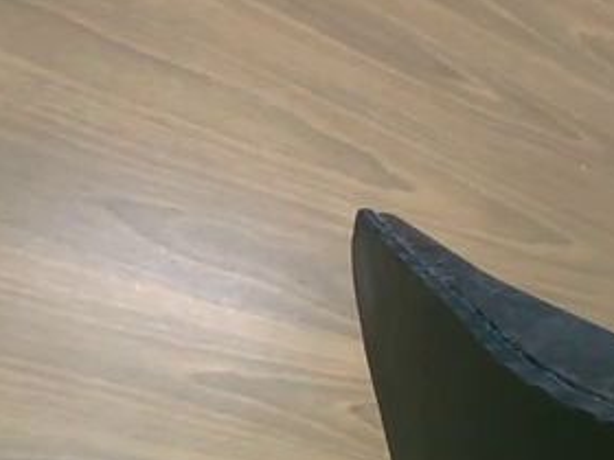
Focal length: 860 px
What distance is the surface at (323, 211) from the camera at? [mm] 476 millimetres
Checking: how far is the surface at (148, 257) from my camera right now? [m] 0.41 metres
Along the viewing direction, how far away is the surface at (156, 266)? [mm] 416 millimetres
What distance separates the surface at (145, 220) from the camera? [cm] 41 centimetres
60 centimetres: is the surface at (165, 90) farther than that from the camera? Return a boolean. false
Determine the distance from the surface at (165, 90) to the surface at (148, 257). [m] 0.08 metres
